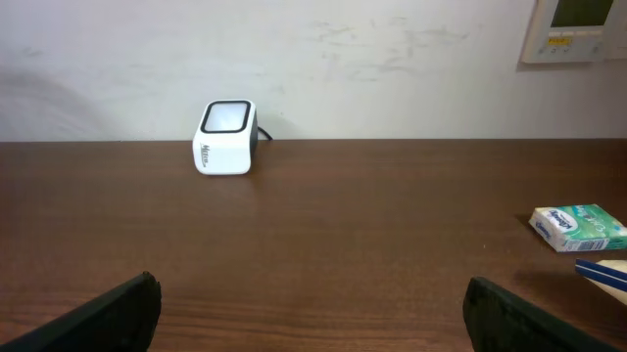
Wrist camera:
After going 90mm forward, am I still short of the small green box @ (578,228)? Answer yes or no.
yes
How far left or right of the fingertips is the small green box @ (578,228)? Give it in mm. Tell me briefly.
Best guess: 283mm to the right.
